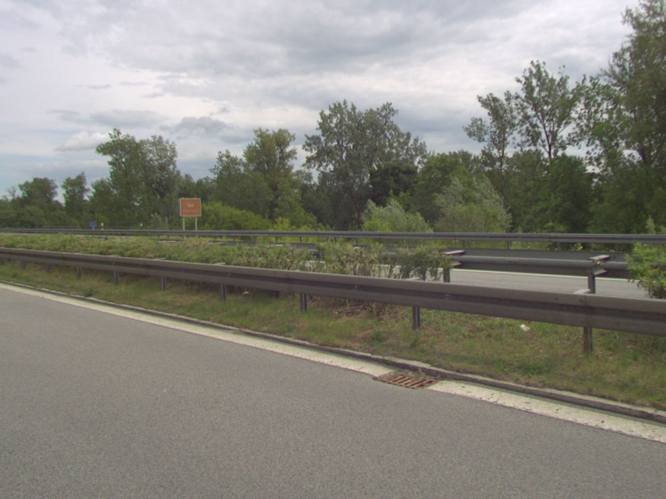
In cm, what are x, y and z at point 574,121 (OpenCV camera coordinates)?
(2268, -1163, 5051)

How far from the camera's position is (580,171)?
49.1 m

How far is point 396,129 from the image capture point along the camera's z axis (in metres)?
69.6

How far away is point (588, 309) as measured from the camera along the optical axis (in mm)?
4965

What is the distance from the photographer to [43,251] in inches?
579

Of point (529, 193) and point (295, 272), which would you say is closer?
point (295, 272)

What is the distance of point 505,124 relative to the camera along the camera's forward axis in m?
63.5

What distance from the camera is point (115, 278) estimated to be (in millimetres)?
12897

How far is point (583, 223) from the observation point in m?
48.1

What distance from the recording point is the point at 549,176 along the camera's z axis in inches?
2399

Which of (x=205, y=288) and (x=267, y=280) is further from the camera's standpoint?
(x=205, y=288)

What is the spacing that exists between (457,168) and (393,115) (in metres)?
24.1

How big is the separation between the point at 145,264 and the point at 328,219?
2446 inches

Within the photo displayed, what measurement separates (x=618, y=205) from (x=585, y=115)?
16.7m

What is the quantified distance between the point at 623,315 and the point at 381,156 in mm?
62179

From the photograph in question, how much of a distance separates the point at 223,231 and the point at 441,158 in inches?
865

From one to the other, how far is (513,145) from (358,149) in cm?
1856

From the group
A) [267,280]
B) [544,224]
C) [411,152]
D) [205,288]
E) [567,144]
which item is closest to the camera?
[267,280]

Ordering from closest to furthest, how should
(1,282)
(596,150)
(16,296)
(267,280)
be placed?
(267,280) < (16,296) < (1,282) < (596,150)

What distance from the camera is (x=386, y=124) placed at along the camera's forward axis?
70.7 metres

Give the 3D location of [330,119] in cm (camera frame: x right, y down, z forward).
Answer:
(-31, -1604, 6907)

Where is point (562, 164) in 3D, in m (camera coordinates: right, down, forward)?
(21.53, -7.72, 50.77)

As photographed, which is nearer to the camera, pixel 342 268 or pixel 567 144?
pixel 342 268
